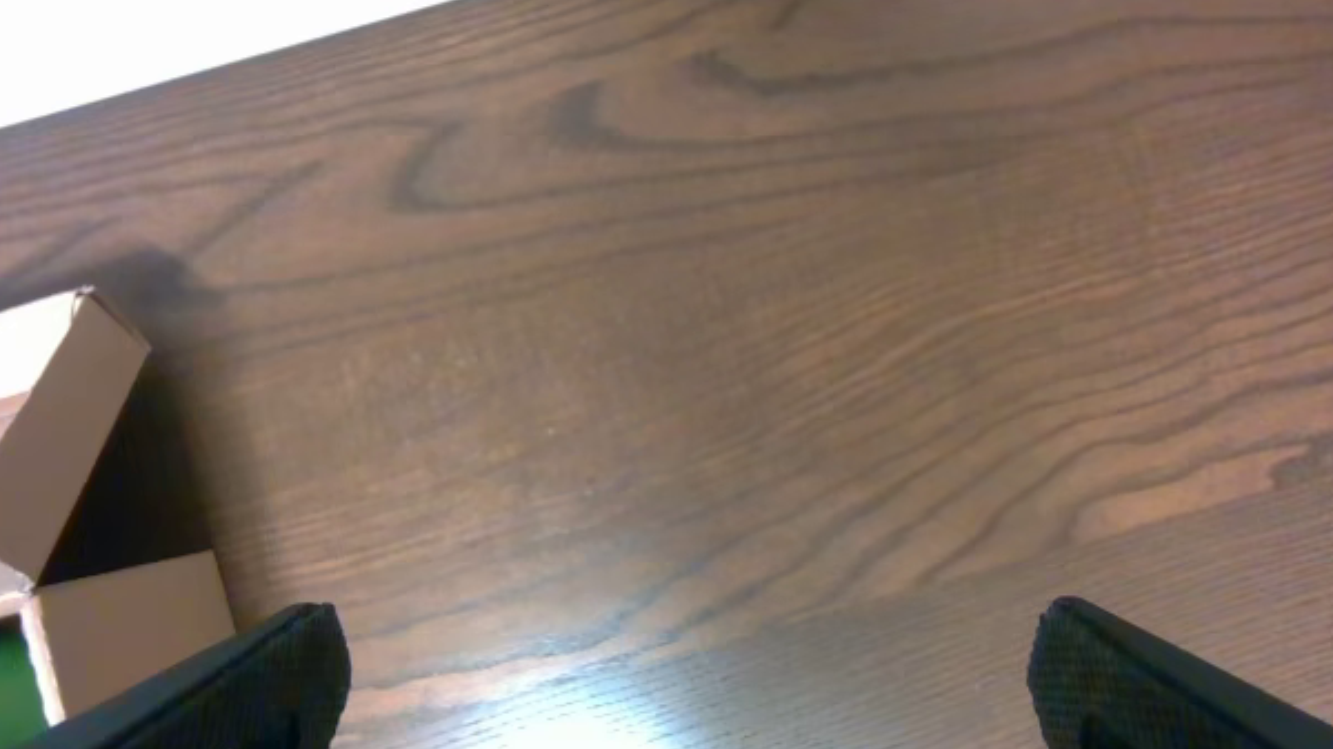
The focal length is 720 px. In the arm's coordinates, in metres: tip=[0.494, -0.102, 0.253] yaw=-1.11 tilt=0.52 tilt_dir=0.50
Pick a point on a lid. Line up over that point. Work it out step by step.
Lid: pixel (61, 350)
Spot straight below the gripper: (698, 512)
Offset right in the picture ≈ -0.275 m
Offset up in the picture ≈ 0.071 m
Picture right, in the arm's axes = (cos(yaw), sin(yaw)) = (cos(-1.11), sin(-1.11)) = (0.445, -0.896)
Picture up, in the arm's axes = (-sin(yaw), cos(yaw)) = (0.896, 0.445)
Move = offset right · picture right + offset up · picture up = -0.275 · (0.445, -0.896) + 0.071 · (0.896, 0.445) = (-0.059, 0.278) m
New position = tip + move = (0.494, -0.102) + (-0.059, 0.278) = (0.435, 0.176) m
Length of the move = √((-0.059)² + 0.278²) = 0.284 m
Lined up before moving (within 0.02 m)? 0.284 ≥ 0.02, so no
